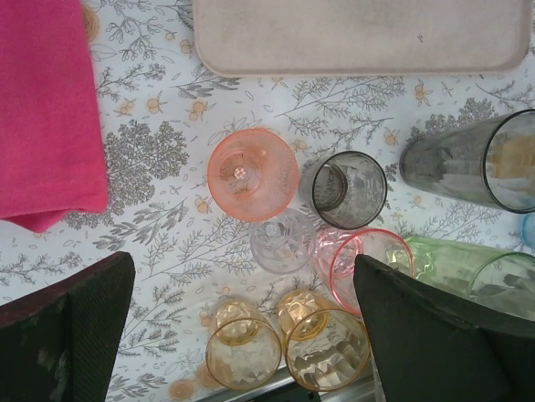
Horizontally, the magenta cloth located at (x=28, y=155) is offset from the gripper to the left.
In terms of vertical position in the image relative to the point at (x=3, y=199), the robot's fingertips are further down.
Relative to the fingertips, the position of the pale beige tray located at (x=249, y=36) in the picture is higher.
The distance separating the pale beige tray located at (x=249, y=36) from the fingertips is 305 millimeters.
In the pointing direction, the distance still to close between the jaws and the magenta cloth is 171 millimeters.
